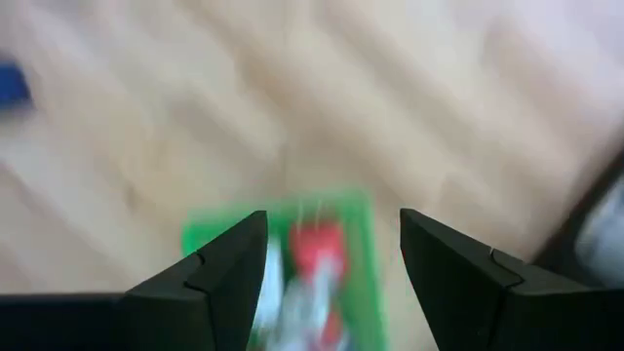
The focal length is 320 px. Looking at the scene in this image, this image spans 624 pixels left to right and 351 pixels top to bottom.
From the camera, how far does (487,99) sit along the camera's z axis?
26.0cm

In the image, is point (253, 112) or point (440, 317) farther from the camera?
point (253, 112)

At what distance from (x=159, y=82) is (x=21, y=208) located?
0.137m

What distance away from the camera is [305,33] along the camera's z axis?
25.1cm

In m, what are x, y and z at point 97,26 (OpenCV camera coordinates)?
(-0.162, -0.111, 0.239)

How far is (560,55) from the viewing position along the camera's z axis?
0.265 meters

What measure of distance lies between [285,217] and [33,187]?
18.8 centimetres

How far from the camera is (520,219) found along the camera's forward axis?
0.259m

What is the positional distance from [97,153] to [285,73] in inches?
6.10

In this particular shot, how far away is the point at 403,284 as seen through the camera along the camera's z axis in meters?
0.252

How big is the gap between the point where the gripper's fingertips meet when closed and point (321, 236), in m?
0.099

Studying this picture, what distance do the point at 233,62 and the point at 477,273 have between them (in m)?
0.230

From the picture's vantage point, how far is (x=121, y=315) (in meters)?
0.035

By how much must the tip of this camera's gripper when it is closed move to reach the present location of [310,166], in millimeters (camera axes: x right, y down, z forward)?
(-10, -24, 140)

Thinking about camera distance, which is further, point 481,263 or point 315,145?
point 315,145

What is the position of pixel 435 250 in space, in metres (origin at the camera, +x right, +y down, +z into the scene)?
(0.032, 0.019, 0.080)

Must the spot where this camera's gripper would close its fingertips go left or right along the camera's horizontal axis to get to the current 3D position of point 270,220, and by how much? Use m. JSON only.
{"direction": "left", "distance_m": 0.041}

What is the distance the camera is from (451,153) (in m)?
0.257

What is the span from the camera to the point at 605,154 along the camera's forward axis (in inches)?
10.45

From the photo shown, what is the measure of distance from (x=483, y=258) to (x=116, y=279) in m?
0.256

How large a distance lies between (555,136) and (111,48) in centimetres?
36.3

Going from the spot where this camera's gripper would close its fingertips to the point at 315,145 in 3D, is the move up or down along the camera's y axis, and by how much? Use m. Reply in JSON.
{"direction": "up", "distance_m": 0.040}

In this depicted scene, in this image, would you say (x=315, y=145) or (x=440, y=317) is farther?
(x=315, y=145)

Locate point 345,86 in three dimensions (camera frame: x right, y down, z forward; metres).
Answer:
(0.028, -0.069, 0.252)

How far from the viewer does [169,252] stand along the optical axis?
0.788ft
